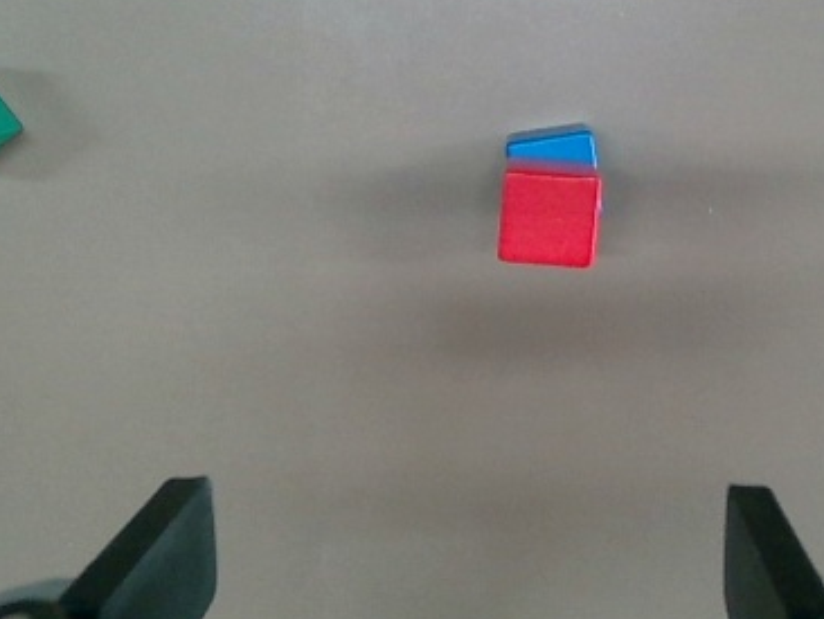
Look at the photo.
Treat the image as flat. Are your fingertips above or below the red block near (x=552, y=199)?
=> below
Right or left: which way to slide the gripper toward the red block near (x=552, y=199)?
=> right
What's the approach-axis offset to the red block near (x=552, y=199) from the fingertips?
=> 0.285 meters
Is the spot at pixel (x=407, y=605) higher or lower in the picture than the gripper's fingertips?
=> lower
